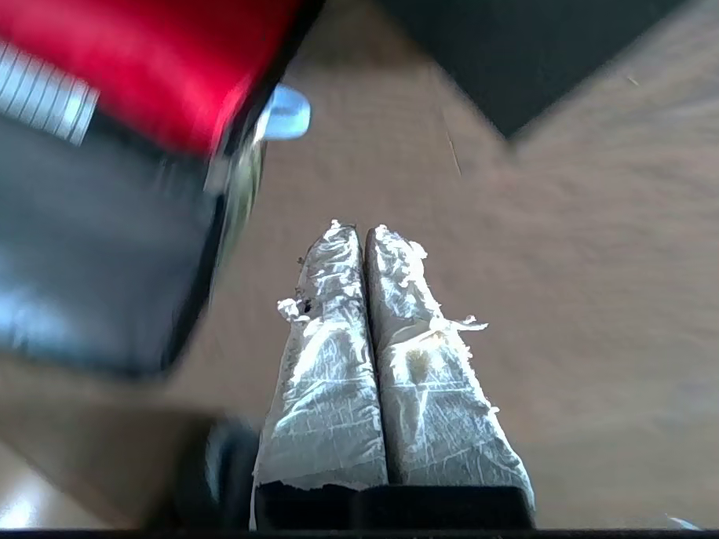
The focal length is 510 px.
The range from the camera to pixel x=579, y=518 is 0.73 metres.
Of the pair pixel x=136, y=278 and pixel x=196, y=154, the one farther out is pixel x=136, y=278.
The distance from the camera to pixel x=231, y=155 comes out to 0.27 metres.
